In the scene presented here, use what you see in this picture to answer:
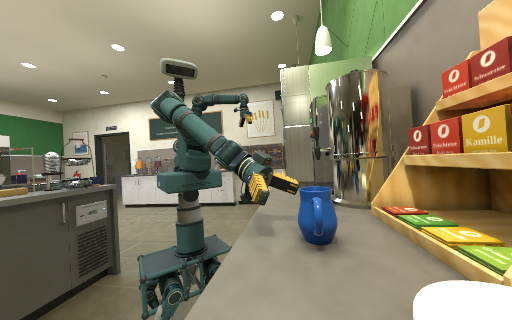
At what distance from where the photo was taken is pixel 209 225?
3.133 m

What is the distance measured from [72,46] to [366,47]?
4.171 m

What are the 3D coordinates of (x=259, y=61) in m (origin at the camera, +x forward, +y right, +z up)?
(3.734, 0.070, 1.970)

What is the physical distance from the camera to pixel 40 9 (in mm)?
2264

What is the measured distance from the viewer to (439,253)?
0.274 metres

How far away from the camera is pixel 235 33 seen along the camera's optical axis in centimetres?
288.6

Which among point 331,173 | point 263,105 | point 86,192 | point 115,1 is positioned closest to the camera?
point 331,173

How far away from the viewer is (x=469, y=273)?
0.748 feet

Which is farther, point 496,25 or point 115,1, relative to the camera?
point 115,1

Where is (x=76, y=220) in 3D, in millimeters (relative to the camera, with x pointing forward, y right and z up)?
(1524, -1465, -494)

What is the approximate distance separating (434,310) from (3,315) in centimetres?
210.1

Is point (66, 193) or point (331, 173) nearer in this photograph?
point (331, 173)

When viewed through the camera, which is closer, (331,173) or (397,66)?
(397,66)

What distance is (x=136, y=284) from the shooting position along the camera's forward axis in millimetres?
1651

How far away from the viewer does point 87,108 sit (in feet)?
19.198

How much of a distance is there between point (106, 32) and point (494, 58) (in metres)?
3.889

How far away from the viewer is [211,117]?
199.70 inches

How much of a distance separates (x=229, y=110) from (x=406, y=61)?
4521 mm

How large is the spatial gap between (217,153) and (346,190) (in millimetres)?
421

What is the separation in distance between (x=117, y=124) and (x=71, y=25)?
3618mm

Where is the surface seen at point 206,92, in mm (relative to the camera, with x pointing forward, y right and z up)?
(5125, -1359, 1854)

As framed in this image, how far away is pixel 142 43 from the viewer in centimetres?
298.9

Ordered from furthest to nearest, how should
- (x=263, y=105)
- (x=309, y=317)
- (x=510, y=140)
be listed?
(x=263, y=105), (x=510, y=140), (x=309, y=317)
